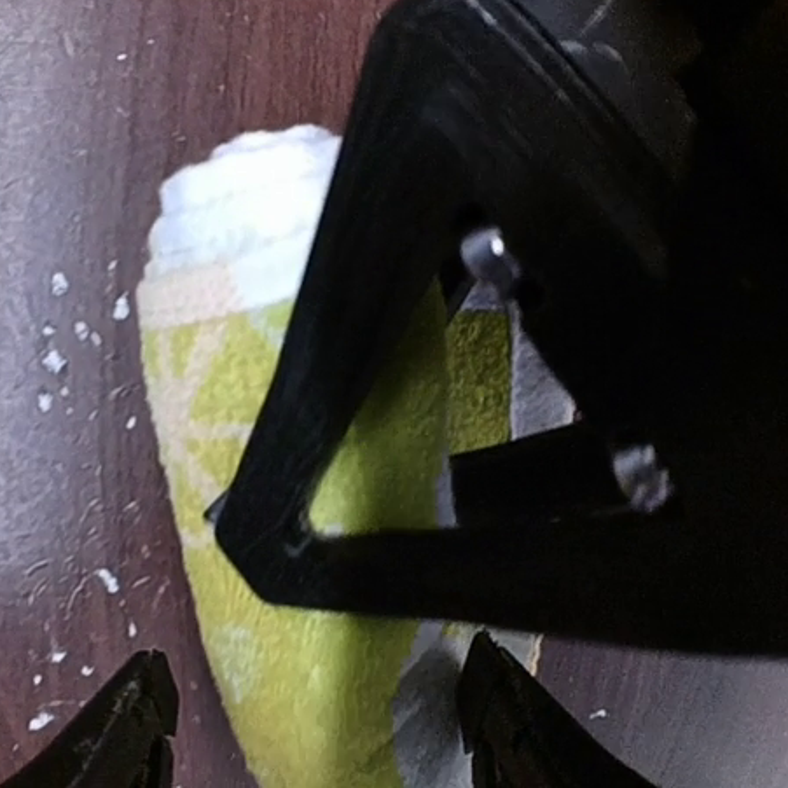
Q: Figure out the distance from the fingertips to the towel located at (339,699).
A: 0.013 meters
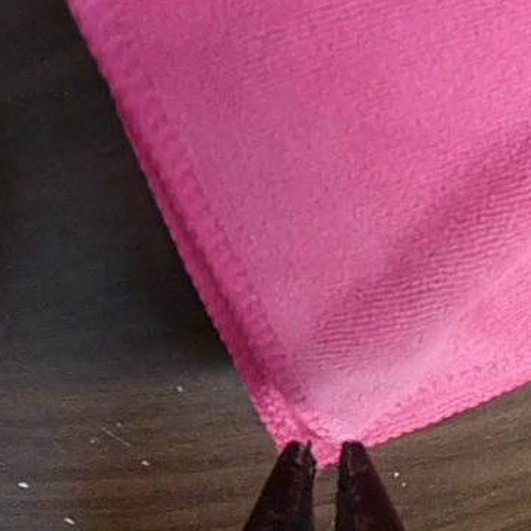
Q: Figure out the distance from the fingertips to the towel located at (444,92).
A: 0.079 meters
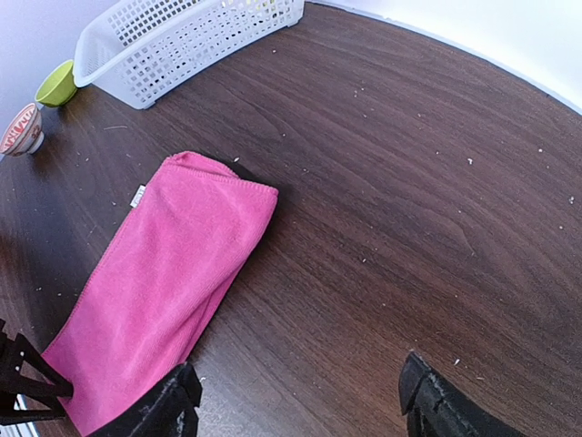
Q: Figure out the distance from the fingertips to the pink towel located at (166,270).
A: 0.193 meters
